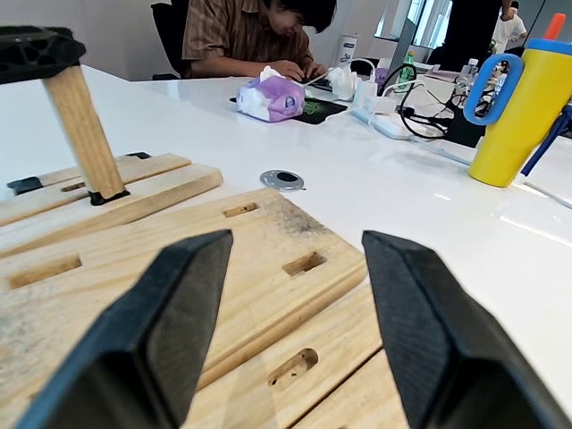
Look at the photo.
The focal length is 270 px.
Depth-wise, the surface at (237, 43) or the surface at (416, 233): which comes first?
the surface at (416, 233)
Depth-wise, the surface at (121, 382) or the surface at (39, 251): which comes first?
the surface at (121, 382)
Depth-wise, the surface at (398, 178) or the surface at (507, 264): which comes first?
the surface at (507, 264)
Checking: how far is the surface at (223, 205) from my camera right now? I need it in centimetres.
25.0 cm
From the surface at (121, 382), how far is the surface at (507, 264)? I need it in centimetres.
34.0 cm
